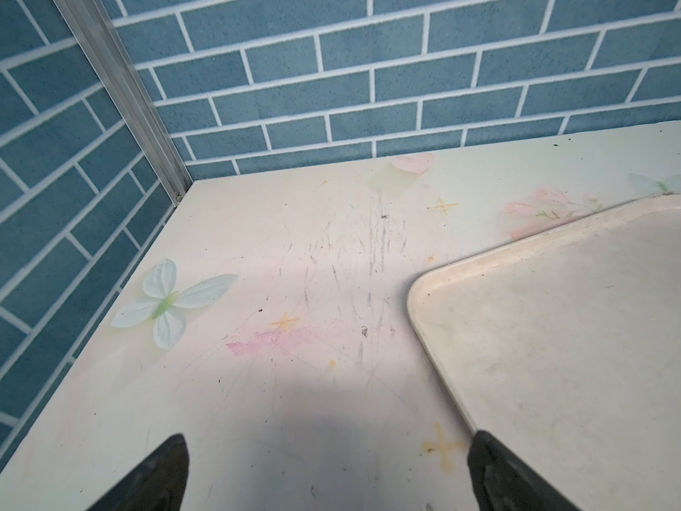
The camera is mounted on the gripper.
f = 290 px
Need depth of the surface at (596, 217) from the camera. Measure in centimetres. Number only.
25.2

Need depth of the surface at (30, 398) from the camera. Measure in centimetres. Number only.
24.8

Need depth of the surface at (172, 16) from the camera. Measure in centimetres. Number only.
34.0

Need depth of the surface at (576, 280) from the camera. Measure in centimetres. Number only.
22.2

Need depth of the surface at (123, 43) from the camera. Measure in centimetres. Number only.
35.7

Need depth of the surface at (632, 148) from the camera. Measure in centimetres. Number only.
33.4

